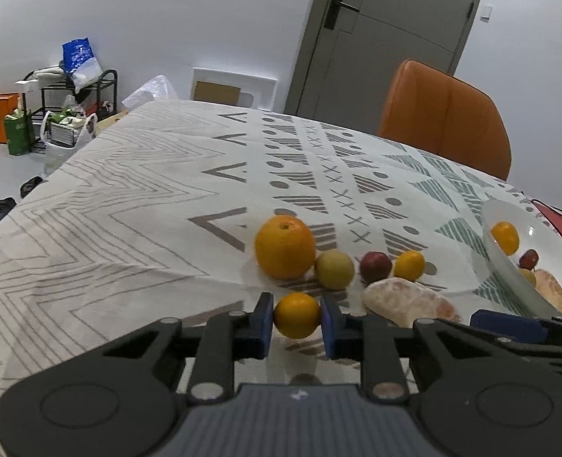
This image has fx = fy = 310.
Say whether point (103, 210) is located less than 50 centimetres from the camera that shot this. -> yes
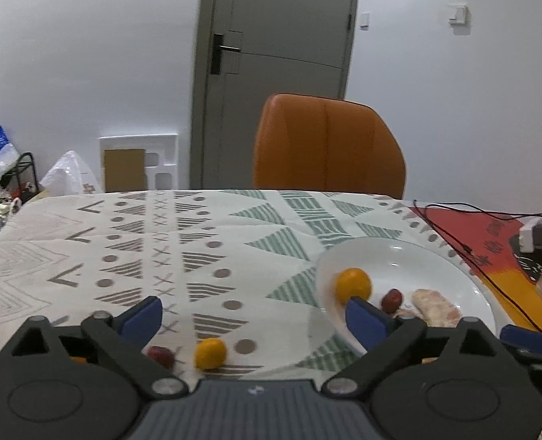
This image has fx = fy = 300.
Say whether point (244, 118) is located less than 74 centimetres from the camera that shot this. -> no
